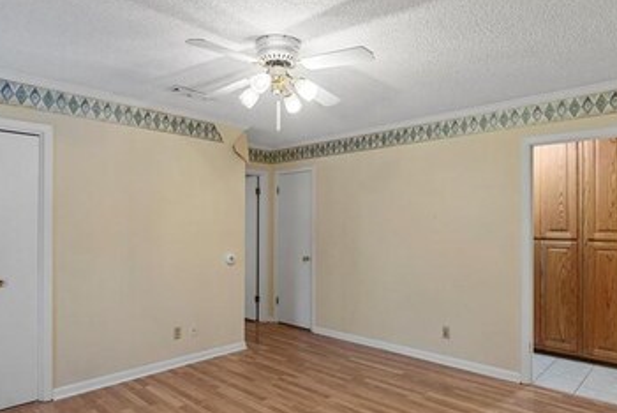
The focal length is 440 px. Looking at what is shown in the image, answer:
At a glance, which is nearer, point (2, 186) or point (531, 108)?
point (2, 186)

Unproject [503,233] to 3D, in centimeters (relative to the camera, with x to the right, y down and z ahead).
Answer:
(164, 25, 379)

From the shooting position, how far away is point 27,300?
3108mm

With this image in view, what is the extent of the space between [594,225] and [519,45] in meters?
2.57

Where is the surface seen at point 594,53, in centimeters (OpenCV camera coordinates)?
(170, -90, 273)

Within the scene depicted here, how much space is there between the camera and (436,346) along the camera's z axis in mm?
4187

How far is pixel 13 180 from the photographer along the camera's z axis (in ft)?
10.1

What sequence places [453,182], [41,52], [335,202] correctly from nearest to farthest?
[41,52]
[453,182]
[335,202]

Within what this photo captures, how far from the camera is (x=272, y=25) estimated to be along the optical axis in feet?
7.61

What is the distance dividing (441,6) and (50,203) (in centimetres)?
290

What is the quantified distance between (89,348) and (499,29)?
11.7 feet

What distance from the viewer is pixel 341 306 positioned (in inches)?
197

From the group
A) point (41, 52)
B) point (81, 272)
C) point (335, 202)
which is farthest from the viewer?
point (335, 202)

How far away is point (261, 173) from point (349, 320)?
2218 mm

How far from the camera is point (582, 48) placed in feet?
8.71

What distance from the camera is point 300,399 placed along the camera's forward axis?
3.23m

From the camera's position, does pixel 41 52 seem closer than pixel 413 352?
Yes

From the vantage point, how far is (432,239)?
424 centimetres

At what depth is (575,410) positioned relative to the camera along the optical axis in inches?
123

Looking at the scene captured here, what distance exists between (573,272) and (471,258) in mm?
1313

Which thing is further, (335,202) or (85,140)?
(335,202)

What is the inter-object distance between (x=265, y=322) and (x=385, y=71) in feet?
12.6

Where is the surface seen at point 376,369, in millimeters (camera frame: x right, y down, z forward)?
(605, 1491, 3952)
